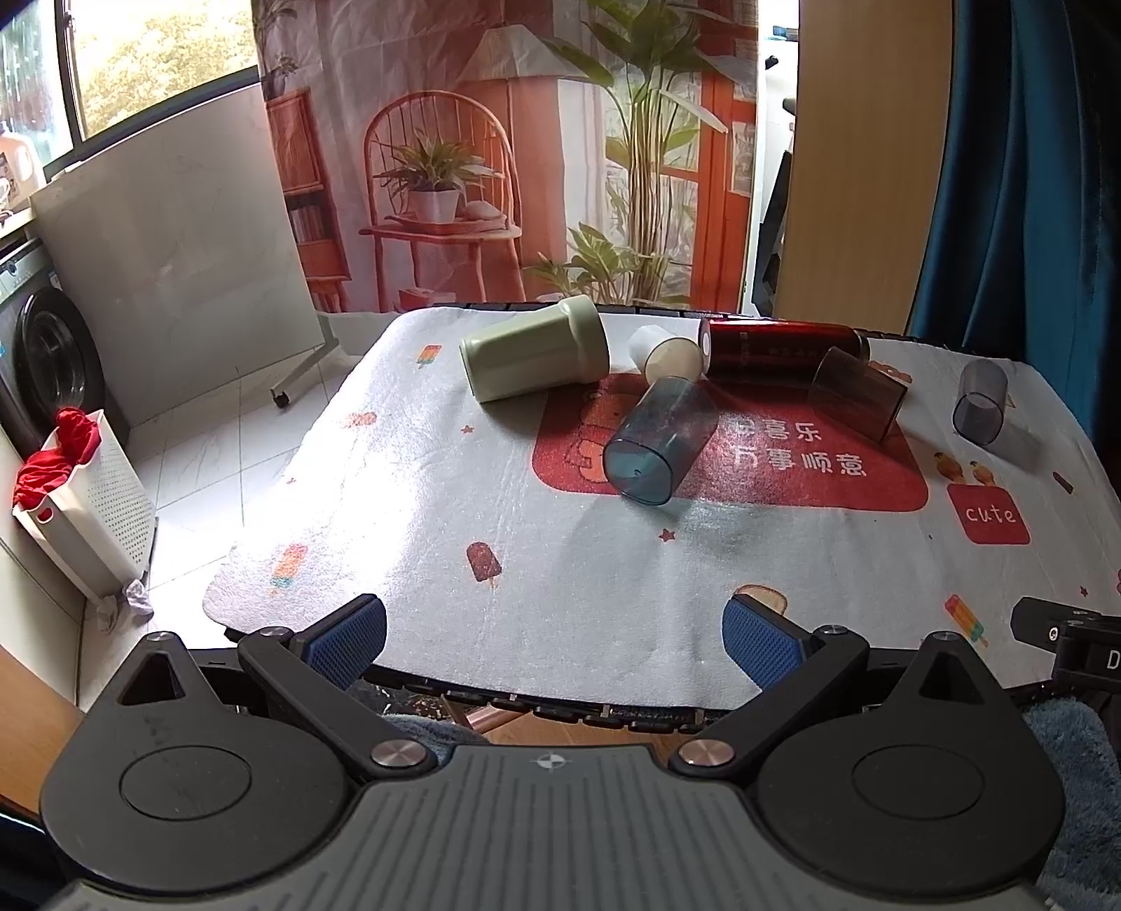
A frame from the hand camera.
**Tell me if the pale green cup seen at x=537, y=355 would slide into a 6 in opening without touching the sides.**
yes

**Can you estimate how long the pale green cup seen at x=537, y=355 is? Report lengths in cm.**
Around 13.2 cm, longest side.

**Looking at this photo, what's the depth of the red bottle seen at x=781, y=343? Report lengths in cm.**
Its depth is about 49.1 cm.

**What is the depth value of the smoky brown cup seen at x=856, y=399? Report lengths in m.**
I'd estimate 0.429 m.

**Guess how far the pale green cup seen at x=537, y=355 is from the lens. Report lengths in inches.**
The pale green cup seen at x=537, y=355 sits about 18.7 in away.

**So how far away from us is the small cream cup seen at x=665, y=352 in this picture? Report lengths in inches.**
I'd estimate 18.7 in.

